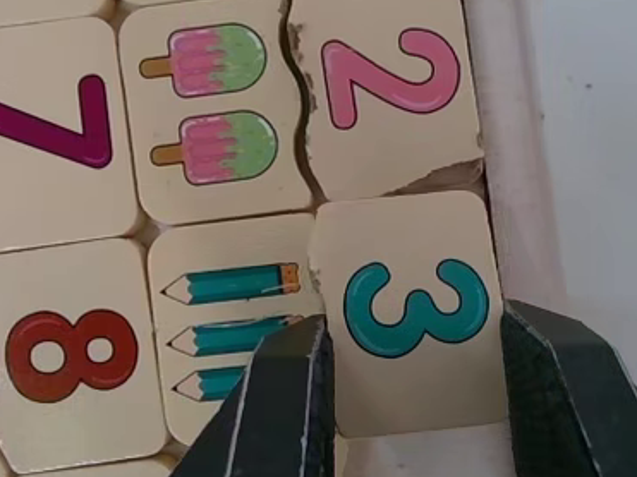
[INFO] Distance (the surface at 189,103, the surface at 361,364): 0.050 meters
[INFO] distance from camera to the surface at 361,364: 0.104 meters
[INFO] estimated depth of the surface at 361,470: 0.105 meters
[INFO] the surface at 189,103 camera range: 0.110 meters
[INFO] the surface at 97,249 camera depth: 0.109 meters
